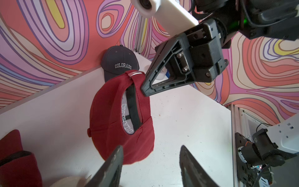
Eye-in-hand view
> how much to nudge the hand left or right for the small shiny metal buckle at column 135, row 73
Give it in mm. Answer in a sentence.
The lateral shift required before the jaws line up with the small shiny metal buckle at column 135, row 73 is 22 millimetres left.
> In the wrist-mounted camera's frame, is an up or a down shift needed to point at the small shiny metal buckle at column 135, row 73? Answer in a sentence.
To face the small shiny metal buckle at column 135, row 73 head-on, the arm should shift in its camera frame up.
> Ignoring left-right and up-down, how far ahead of the fingers along the gripper's pointing direction is the small shiny metal buckle at column 135, row 73 in mm? Answer in a sentence.
In the pointing direction, the distance still to close between the jaws and the small shiny metal buckle at column 135, row 73 is 88 millimetres.
